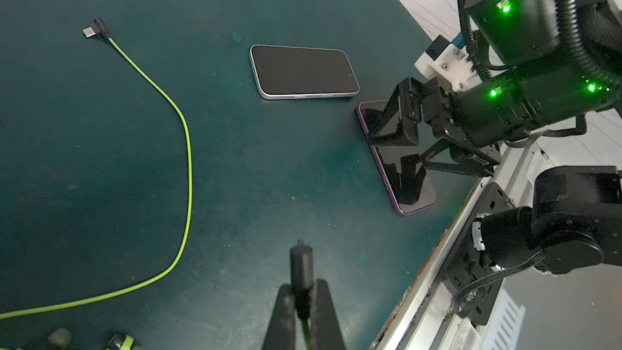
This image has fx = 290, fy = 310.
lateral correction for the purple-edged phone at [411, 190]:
right
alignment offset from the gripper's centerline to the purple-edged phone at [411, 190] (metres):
0.146 right / 0.131 down
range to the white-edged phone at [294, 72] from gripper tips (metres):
0.303
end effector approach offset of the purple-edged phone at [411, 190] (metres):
0.237
